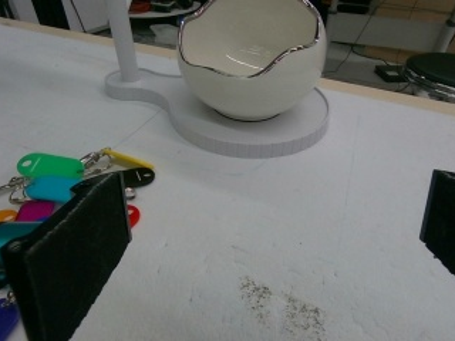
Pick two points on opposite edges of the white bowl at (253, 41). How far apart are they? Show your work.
Actual span ~ 12.2 cm
Edges: (178, 60), (323, 60)
Span in pixels = 323 - 178 = 145 px
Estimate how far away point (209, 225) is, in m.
0.212
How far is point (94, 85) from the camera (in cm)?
36.9
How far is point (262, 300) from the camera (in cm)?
17.3
